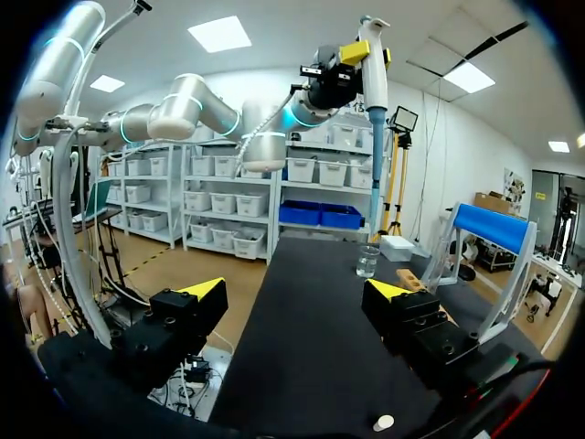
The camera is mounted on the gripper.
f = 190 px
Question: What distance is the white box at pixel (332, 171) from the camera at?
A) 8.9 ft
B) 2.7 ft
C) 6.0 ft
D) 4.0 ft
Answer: C

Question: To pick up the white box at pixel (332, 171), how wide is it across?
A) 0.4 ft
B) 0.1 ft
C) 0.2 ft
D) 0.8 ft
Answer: D

